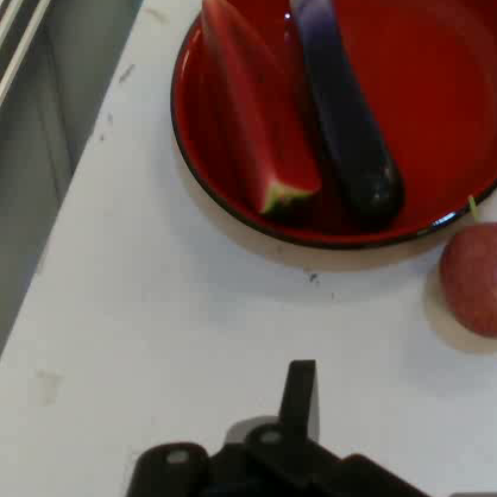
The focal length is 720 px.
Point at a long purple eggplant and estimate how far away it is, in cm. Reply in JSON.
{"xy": [366, 170], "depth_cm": 43.9}
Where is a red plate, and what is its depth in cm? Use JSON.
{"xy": [442, 41], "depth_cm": 51.5}
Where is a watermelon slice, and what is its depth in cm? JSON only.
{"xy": [276, 168], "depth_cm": 40.2}
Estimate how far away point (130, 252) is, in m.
0.484
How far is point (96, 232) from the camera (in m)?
0.493
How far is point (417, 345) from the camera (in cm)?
43.5
